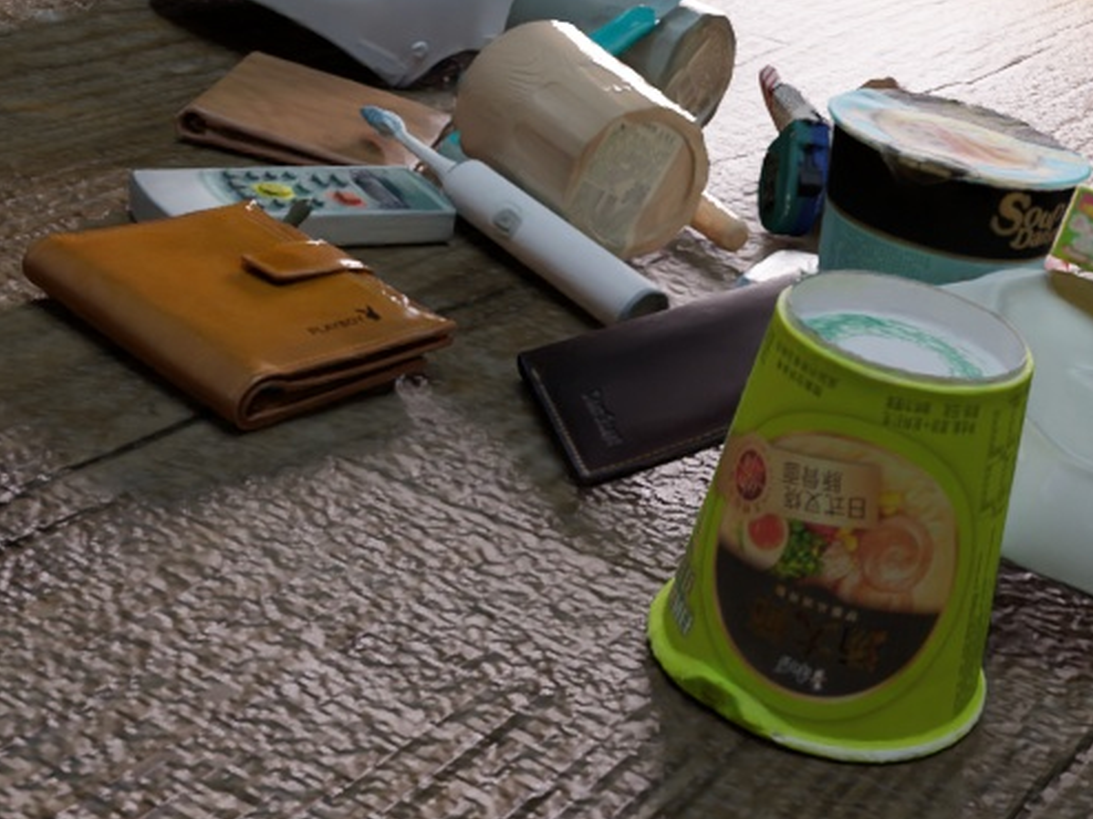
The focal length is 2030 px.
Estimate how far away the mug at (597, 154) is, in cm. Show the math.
Opposite edges: (473, 58), (743, 241)
Actual size: about 15.6 cm
Size in pixels = sqrt((743 - 473)^2 + (241 - 58)^2) = 326 px
Depth = focal length * actual size / size in pixels = 2030 * 15.6 / 326 = 97.1 cm
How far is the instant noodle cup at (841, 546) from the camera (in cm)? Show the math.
Opposite edges: (965, 298), (779, 745)
Actual size: about 15.1 cm
Size in pixels = sqrt((965 - 779)^2 + (745 - 298)^2) = 484 px
Depth = focal length * actual size / size in pixels = 2030 * 15.1 / 484 = 63.3 cm
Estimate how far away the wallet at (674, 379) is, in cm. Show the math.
Opposite edges: (517, 363), (799, 279)
Actual size: about 11.2 cm
Size in pixels = sqrt((799 - 517)^2 + (363 - 279)^2) = 294 px
Depth = focal length * actual size / size in pixels = 2030 * 11.2 / 294 = 77.3 cm
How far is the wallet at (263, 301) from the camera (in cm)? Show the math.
Opposite edges: (23, 263), (451, 331)
Actual size: about 16.6 cm
Size in pixels = sqrt((451 - 23)^2 + (331 - 263)^2) = 433 px
Depth = focal length * actual size / size in pixels = 2030 * 16.6 / 433 = 77.8 cm
